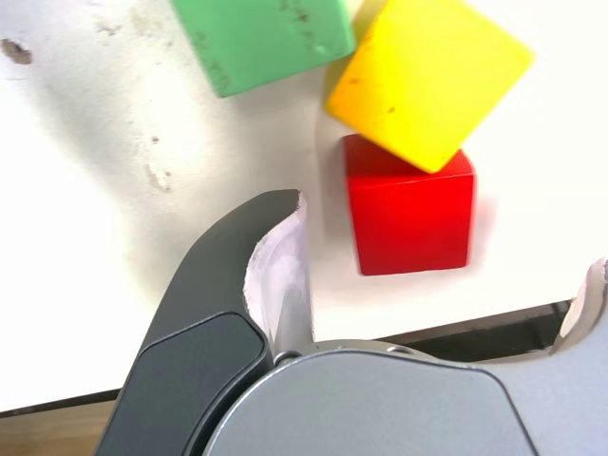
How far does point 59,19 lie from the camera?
12.9 centimetres

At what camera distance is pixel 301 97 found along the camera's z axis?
0.463ft

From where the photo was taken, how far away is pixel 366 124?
0.346 ft

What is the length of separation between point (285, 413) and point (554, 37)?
0.144 metres

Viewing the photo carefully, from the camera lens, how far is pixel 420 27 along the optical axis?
0.292 feet

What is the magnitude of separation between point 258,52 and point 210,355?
0.244 ft

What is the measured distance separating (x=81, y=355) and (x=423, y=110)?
0.281 m

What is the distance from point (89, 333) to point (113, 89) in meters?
0.177

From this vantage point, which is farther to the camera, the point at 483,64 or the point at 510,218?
the point at 510,218

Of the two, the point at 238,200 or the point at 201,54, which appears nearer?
the point at 201,54

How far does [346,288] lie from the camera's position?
205 millimetres

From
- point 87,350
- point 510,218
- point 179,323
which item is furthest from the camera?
point 87,350

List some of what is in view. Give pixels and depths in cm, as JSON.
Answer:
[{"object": "green cube", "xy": [261, 39], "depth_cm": 9.3}, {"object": "red cube", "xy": [410, 214], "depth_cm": 12.5}, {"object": "yellow cube", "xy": [427, 81], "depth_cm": 9.7}]

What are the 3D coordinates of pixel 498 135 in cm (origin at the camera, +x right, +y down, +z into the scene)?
(7.8, -3.7, 14.6)

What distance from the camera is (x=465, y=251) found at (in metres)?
0.132

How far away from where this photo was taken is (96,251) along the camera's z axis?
19.9 centimetres

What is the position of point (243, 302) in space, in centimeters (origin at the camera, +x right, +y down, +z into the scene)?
(-1.2, 1.5, 7.6)

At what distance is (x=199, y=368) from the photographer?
2.57 inches
